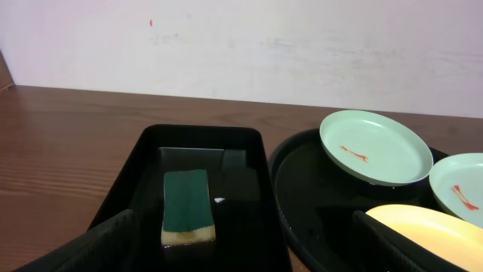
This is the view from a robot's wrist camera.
To get the rectangular black tray @ [175, 147] over to the green sponge, would it have to move closer to the camera or farther from the camera? -> closer
would the plate @ [373, 146] travel farther from the camera or closer to it on its way to the green sponge? -> closer
Which side of the image would the green sponge move toward on its way to the plate @ [373, 146], the left or the right? -> right
Given the rectangular black tray @ [175, 147], is the round tray @ [321, 193] left or right of it in the image? -> right
When the rectangular black tray @ [175, 147] is moved to the green sponge, is the motion up or down in the image? -> down
